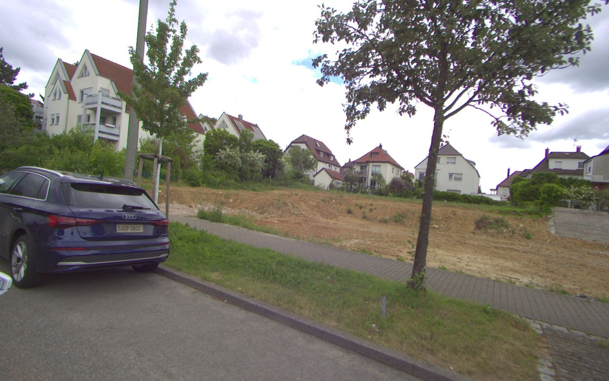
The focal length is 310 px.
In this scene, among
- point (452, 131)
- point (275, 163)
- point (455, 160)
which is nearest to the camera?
point (452, 131)

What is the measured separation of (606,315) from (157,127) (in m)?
9.45

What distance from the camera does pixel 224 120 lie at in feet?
179

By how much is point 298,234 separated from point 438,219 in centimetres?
1296

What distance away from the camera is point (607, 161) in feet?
99.1

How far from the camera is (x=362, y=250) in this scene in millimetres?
8740

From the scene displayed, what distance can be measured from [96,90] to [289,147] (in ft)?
141

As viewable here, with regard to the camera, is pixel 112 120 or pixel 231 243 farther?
pixel 112 120

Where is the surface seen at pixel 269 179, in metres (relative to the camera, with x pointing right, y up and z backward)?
(-4.87, 2.49, -42.02)

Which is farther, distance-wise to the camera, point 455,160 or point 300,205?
point 455,160

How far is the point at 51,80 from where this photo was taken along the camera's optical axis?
38.4 metres

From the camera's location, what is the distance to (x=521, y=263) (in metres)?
10.00

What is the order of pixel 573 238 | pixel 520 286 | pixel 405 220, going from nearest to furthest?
1. pixel 520 286
2. pixel 405 220
3. pixel 573 238

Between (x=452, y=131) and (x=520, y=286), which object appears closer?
(x=452, y=131)

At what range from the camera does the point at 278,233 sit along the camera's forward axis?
9843 millimetres

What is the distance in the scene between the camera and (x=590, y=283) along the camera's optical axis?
324 inches

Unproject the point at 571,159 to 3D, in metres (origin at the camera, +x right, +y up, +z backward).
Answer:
(41.53, 6.02, -49.04)

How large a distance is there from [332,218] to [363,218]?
415cm

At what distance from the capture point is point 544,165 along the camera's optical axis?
51320 mm

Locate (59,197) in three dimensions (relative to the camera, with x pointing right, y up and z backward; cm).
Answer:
(-306, 2, -389)

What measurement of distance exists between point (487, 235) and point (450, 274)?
1439cm

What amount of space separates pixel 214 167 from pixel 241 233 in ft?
96.3

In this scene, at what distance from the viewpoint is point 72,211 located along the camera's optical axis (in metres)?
3.75
